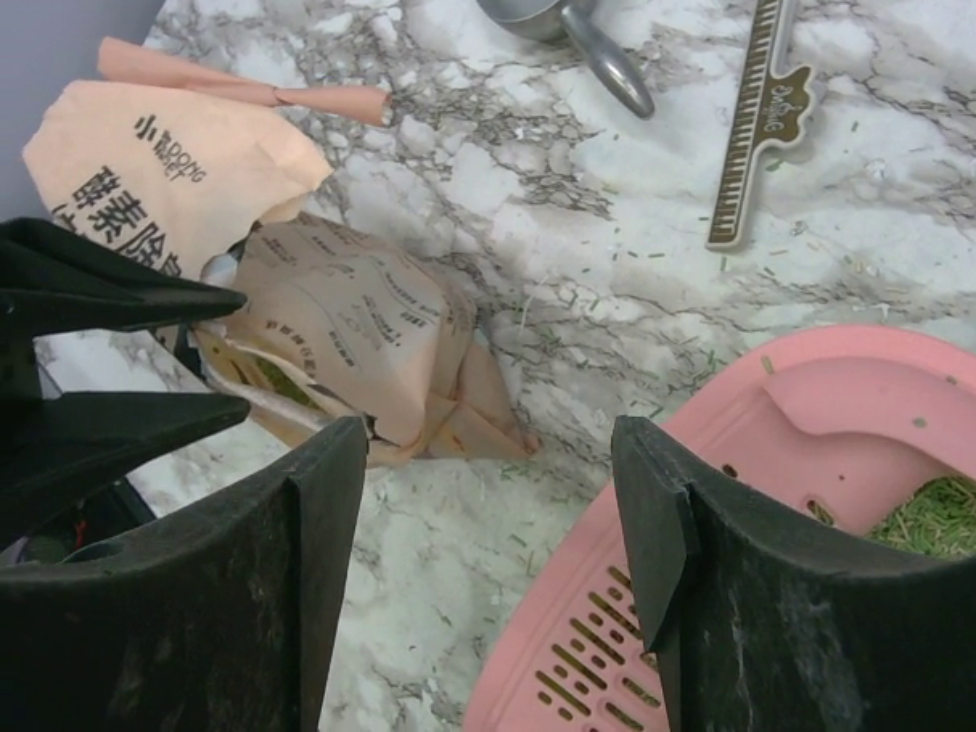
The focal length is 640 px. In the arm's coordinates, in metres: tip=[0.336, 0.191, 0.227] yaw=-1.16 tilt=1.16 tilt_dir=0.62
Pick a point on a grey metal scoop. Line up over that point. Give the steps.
Grey metal scoop: at (555, 12)
Where the gripper would land: (676, 463)
Offset right in the image ≈ -0.042 m
Offset up in the image ≈ 0.261 m
Image right, in the arm's axes = (cos(yaw), sin(yaw)) = (cos(-1.16), sin(-1.16)) = (0.399, -0.917)
Image up, in the arm's axes = (-sin(yaw), cos(yaw)) = (0.917, 0.399)
Move = offset right · image right + offset up · image up = -0.042 · (0.399, -0.917) + 0.261 · (0.917, 0.399) = (0.223, 0.143) m
Goal = tip + move = (0.336, 0.191) + (0.223, 0.143) = (0.559, 0.334) m
Length of the move = √(0.223² + 0.143²) = 0.265 m
Lined up before moving (within 0.02 m)? 0.265 ≥ 0.02, so no
